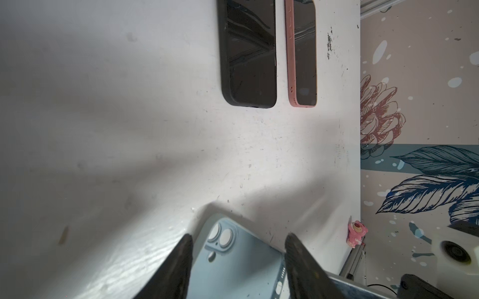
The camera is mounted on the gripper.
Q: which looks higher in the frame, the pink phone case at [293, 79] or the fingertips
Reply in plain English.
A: The pink phone case at [293, 79] is higher in the frame.
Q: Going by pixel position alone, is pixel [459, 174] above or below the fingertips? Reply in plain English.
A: Pixel [459, 174] appears above the fingertips in the image.
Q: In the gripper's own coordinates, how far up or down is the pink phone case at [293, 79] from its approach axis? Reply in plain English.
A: That's 61 millimetres up, gripper frame.
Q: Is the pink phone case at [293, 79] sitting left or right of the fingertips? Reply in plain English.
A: Confirmed: right.
